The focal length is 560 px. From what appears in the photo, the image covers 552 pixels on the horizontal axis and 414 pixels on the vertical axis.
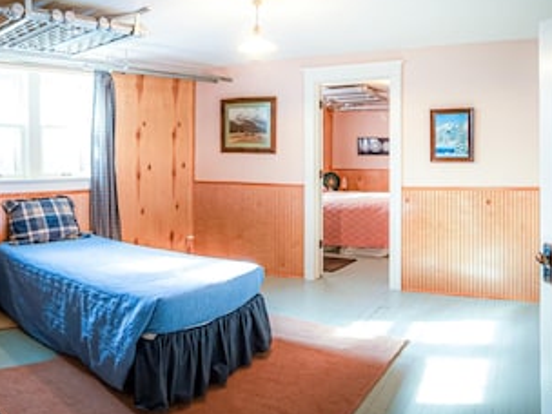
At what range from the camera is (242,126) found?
22.2 ft

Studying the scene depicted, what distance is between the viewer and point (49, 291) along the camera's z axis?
380cm

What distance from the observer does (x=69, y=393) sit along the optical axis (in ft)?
10.4

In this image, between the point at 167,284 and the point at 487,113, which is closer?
the point at 167,284

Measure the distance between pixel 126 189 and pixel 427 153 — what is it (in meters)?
3.23

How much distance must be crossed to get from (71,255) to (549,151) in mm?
3312

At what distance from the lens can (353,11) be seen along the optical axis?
14.3 feet

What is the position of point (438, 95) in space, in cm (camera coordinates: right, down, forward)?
(157, -112, 597)

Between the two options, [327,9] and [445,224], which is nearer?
[327,9]

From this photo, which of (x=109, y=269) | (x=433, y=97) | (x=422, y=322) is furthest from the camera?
(x=433, y=97)

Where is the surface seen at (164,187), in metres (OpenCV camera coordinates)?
(-1.37, -0.23, 6.73)

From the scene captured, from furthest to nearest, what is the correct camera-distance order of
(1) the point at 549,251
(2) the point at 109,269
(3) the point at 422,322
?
(3) the point at 422,322
(2) the point at 109,269
(1) the point at 549,251

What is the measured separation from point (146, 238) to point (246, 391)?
3.53 m

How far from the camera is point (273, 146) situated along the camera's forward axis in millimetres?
6652

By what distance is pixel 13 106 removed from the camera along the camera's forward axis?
518cm

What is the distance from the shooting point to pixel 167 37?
4.96m

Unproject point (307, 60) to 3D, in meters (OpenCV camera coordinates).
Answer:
(0.33, -1.63, 6.38)

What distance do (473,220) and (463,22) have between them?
201 centimetres

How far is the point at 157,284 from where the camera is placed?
3450 millimetres

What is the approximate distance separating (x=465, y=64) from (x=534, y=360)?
2905mm

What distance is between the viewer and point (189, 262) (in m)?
4.20

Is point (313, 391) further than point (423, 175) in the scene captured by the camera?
No

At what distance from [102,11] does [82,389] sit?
264 cm
